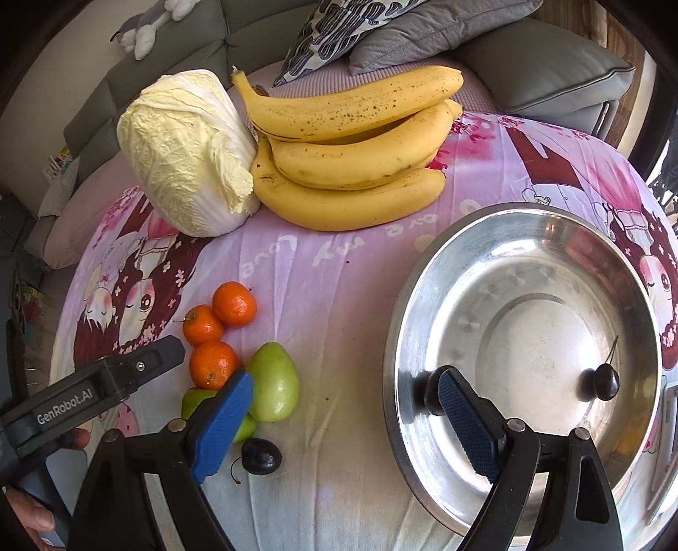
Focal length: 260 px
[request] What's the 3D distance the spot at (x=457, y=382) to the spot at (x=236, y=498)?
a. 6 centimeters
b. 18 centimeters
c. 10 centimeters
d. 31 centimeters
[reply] b
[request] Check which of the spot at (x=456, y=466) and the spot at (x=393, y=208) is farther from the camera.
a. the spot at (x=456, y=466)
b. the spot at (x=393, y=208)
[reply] b
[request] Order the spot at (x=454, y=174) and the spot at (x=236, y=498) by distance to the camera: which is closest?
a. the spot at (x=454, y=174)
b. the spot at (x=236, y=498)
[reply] b
